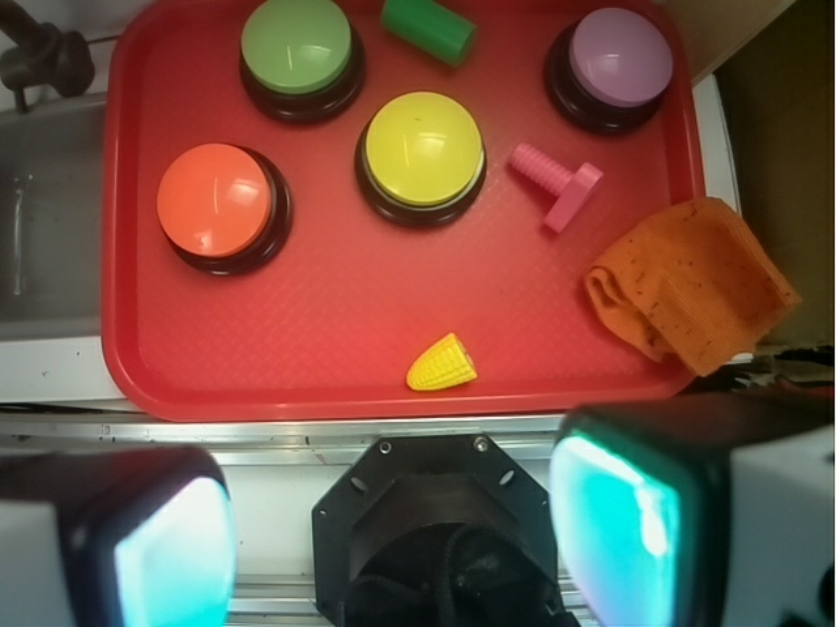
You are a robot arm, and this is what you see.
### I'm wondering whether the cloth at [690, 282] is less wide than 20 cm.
yes

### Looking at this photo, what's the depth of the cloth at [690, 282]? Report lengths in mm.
262 mm

